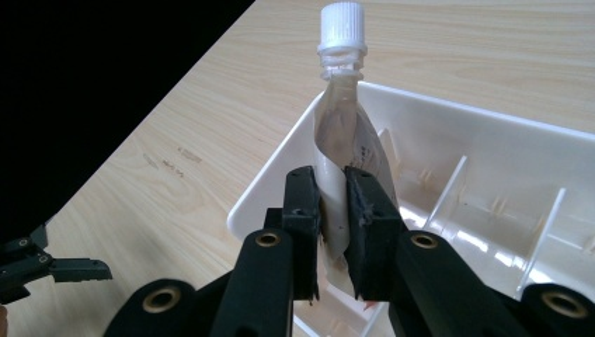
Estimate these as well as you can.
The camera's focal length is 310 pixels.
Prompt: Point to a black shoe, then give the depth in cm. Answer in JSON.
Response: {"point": null, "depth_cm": null}

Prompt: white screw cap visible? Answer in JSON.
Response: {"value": true}

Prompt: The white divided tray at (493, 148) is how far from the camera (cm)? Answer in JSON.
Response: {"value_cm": 16.5}

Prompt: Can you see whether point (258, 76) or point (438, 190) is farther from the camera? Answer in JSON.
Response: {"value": "point (258, 76)"}

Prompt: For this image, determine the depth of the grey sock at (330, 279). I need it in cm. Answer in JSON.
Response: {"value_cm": null}

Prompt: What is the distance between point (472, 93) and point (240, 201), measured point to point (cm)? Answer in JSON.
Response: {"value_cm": 22.3}

